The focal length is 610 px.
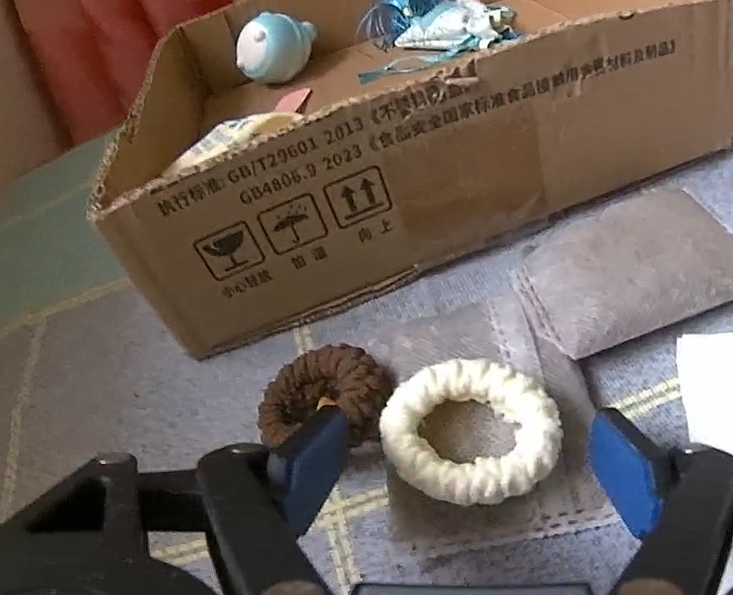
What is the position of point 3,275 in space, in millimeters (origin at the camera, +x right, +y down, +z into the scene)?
(-242, -12, 348)

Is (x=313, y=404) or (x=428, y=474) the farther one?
(x=313, y=404)

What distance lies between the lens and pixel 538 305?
196mm

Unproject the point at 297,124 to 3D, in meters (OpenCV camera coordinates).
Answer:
(-0.023, -0.054, 0.185)

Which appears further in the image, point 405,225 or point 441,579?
point 405,225

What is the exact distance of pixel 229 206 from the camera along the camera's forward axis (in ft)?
0.646

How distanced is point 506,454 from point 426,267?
0.093 metres

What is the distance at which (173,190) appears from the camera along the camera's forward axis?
18.8cm

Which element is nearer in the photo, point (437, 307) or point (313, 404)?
point (313, 404)

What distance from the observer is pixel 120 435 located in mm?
226

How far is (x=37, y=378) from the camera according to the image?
26.6 cm

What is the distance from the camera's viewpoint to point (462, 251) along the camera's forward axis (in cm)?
23.2

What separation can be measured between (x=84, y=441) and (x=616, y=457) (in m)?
0.207

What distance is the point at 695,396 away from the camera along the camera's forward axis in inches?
6.33

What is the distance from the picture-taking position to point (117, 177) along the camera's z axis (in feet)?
0.708

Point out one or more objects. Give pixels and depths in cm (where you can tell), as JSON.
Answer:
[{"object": "pale blue fish toy", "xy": [273, 45], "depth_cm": 35.4}, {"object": "cream ring", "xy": [471, 431]}, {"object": "flat grey sachet", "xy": [478, 335], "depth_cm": 18.9}, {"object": "brown ring", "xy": [324, 389]}, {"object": "cardboard box", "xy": [478, 168], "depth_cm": 21.0}]

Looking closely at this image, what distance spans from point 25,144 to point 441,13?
0.481 m

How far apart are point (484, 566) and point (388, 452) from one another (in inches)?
1.63
